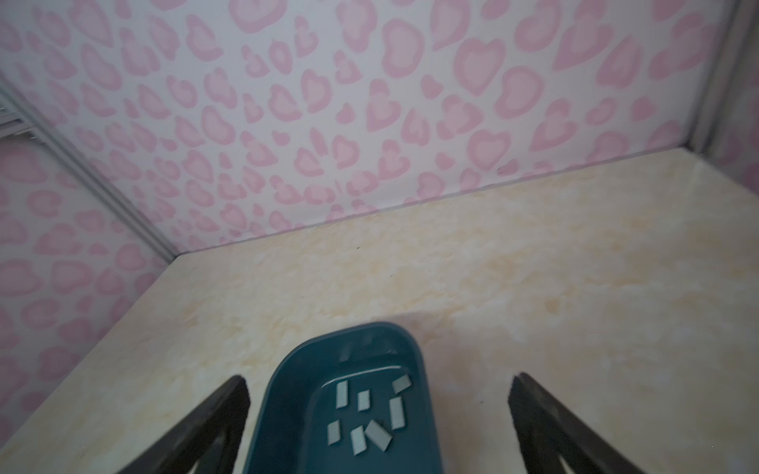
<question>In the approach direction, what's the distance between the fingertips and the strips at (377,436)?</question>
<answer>8.7 cm</answer>
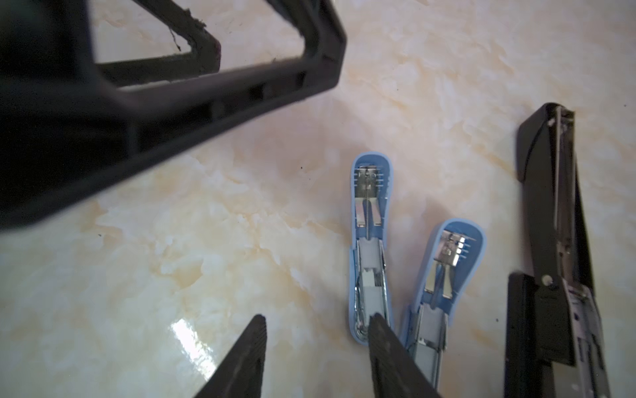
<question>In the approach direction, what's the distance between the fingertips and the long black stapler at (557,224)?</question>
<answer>6.1 cm</answer>
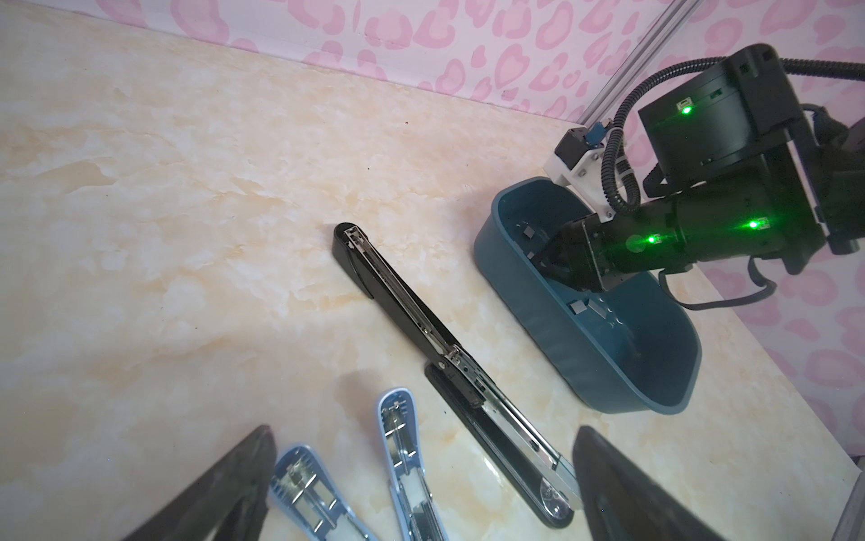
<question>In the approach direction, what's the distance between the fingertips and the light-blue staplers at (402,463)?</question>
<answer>6.3 cm</answer>
